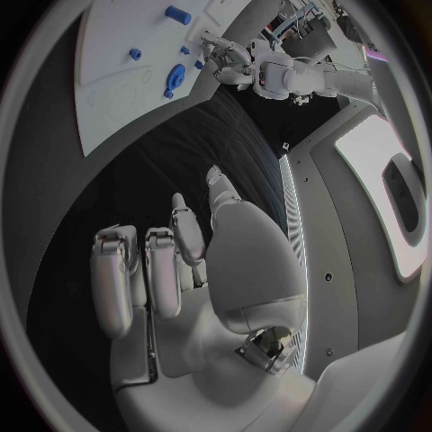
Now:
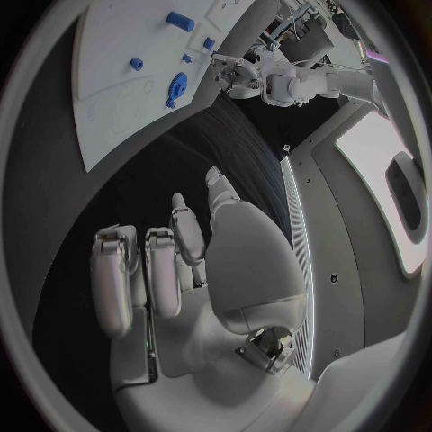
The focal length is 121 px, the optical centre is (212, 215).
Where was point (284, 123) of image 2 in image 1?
[284, 121]
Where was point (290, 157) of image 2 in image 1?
[289, 156]
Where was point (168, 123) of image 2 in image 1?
[166, 114]
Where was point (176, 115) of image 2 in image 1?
[174, 106]
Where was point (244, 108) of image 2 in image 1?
[244, 104]
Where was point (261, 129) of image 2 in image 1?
[260, 126]
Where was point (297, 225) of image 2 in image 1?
[293, 223]
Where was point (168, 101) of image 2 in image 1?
[166, 91]
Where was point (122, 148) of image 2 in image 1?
[120, 135]
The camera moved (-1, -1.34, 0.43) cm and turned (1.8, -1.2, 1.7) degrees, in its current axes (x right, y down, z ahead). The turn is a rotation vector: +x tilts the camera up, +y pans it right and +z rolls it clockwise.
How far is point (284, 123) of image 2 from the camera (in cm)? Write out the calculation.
Same point in image 1: (284, 121)
Lens distortion: too large to triangulate
Depth by eye ≈ 245.6 cm
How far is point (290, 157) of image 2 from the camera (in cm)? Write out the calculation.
Same point in image 1: (289, 156)
Lens distortion: too large to triangulate
Depth by eye ≈ 276.7 cm
